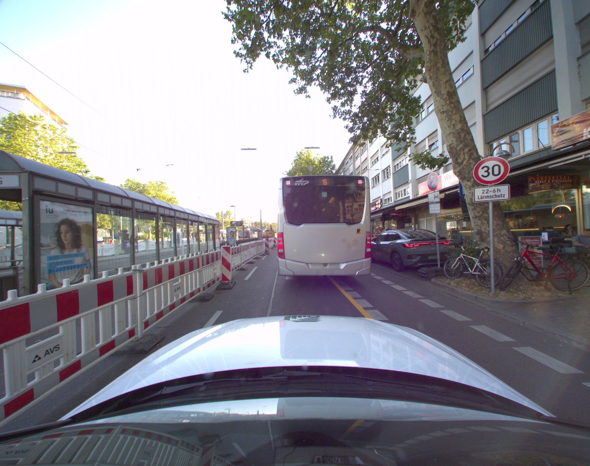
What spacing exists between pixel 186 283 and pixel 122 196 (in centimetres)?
387

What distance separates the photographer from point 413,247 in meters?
7.77

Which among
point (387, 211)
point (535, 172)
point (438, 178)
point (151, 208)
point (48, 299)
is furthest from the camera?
point (387, 211)

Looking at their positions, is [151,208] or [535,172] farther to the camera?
[535,172]

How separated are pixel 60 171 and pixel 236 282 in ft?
15.9

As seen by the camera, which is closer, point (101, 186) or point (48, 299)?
point (48, 299)

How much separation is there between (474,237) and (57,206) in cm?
960

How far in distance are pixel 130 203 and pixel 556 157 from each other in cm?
1324

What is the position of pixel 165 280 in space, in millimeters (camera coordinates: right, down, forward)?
(-2268, 811, 3736)

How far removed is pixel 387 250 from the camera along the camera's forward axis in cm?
915

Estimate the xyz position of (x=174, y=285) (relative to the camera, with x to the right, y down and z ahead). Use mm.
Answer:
(-2287, 972, 4069)

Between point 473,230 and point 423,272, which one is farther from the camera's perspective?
point 423,272

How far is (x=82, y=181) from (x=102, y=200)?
56 cm

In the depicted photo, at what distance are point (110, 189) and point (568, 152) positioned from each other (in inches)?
525

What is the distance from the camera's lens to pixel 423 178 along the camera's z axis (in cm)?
1786

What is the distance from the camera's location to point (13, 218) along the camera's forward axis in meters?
10.9

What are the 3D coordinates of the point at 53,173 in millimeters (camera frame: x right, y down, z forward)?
(-5086, -1182, 4577)

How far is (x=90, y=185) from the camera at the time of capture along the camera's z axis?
546 cm

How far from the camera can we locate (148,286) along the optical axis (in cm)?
323

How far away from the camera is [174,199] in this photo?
200ft

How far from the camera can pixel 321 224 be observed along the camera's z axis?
19.0 ft

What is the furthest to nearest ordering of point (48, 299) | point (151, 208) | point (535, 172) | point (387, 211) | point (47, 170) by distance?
point (387, 211) > point (535, 172) > point (151, 208) > point (47, 170) > point (48, 299)

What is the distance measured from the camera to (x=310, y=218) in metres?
5.82
